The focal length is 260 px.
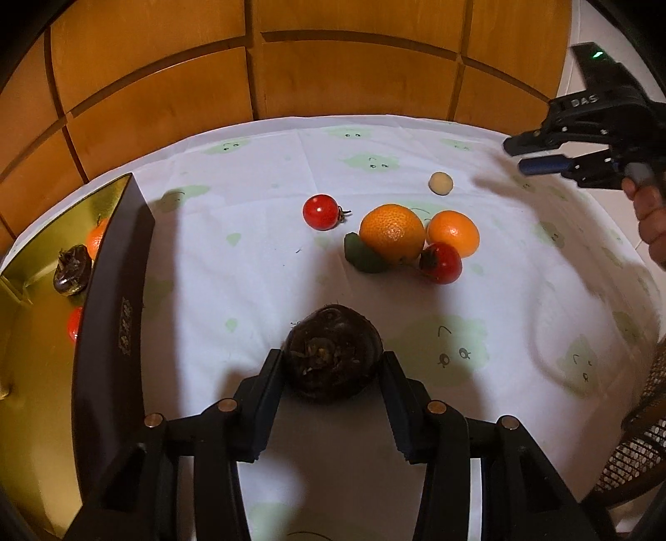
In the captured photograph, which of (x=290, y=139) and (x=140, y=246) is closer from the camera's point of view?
(x=140, y=246)

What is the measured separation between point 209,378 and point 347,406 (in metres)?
0.07

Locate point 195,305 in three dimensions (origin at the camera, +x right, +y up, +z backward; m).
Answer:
(-0.083, -0.010, -0.141)

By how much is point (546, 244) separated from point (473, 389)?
0.20 m

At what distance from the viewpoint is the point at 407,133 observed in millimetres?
329

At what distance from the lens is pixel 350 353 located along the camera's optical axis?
0.10 m

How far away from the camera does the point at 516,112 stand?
391mm

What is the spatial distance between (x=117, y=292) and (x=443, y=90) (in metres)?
0.58

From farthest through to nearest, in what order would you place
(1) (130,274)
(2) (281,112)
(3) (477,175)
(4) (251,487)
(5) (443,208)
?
(2) (281,112)
(3) (477,175)
(5) (443,208)
(1) (130,274)
(4) (251,487)

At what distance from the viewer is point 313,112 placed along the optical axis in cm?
36.8

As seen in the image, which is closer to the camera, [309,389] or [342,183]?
[309,389]

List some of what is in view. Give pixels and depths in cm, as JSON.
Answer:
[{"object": "gold tray", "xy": [113, 291], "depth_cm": 10.1}, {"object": "cherry tomato", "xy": [321, 212], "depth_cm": 17.1}, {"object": "small tan fruit", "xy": [441, 183], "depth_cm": 22.1}, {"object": "red tomato", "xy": [441, 262], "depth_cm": 14.6}, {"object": "dark brown round fruit", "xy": [333, 346], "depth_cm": 10.3}]

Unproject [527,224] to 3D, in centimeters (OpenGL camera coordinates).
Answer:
(22.1, 7.4, -21.7)

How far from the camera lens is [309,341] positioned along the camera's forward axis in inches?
4.12

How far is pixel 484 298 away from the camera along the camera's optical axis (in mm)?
155

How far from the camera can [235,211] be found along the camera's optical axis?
0.20m

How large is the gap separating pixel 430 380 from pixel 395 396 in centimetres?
4.6

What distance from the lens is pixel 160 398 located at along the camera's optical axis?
0.346 feet
